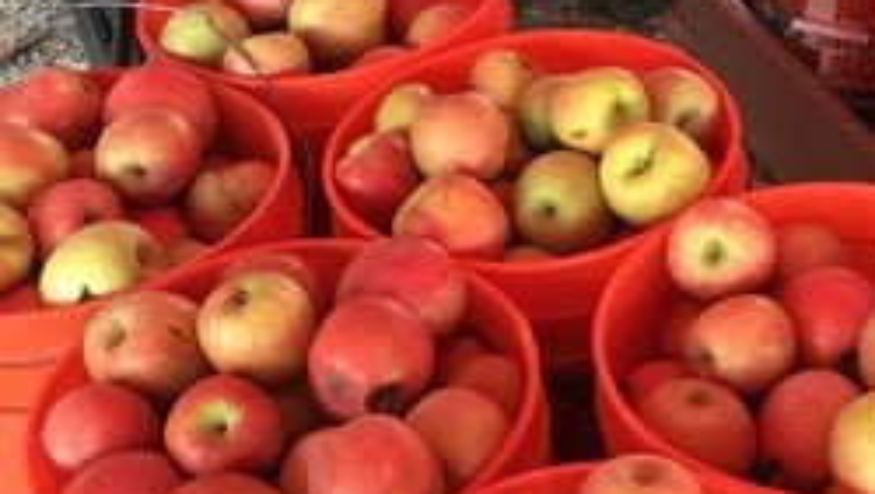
Roughly how long would you say the green apple at [99, 261] is? Tell me briefly.
Best guess, 0.08m.

